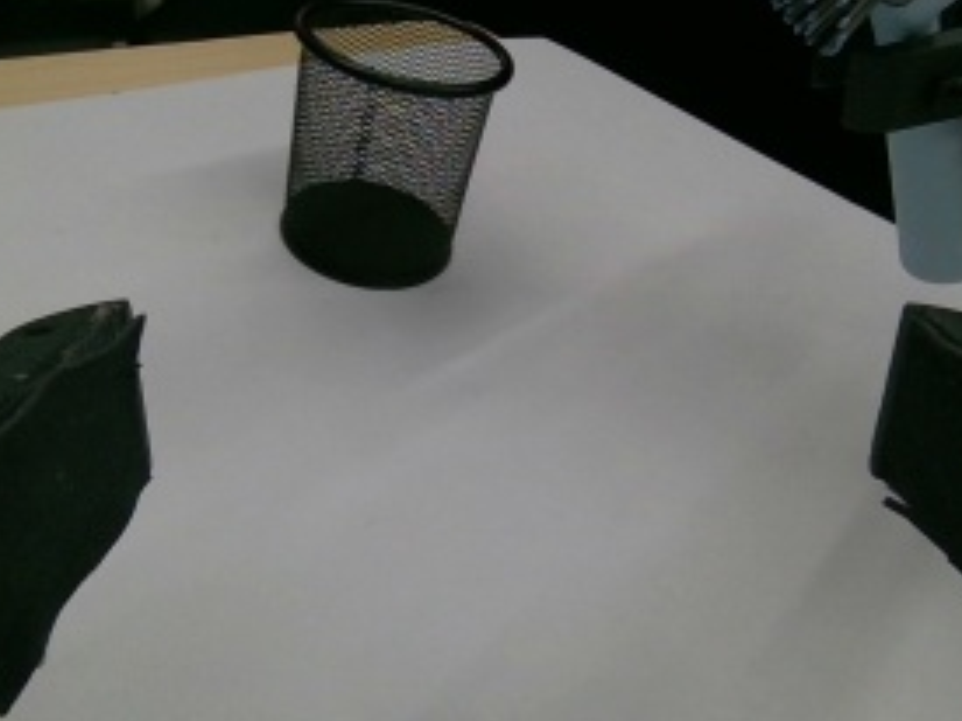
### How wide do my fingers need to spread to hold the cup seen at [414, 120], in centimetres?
Best guess: 7.6 cm.

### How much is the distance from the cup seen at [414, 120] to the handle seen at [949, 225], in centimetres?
My estimate is 18.6 cm.

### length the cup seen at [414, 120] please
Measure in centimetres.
Somewhere around 12.6 cm.

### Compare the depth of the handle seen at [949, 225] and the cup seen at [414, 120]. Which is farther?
The cup is further away.

